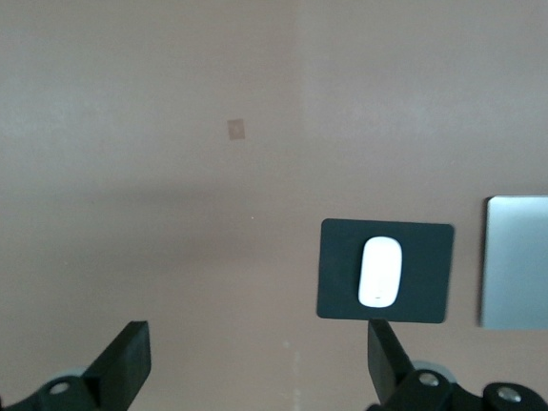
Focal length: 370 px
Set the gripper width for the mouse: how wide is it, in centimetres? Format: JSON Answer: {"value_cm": 6.1}
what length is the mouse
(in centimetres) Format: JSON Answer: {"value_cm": 11.1}
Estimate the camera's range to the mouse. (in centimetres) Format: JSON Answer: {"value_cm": 56.2}
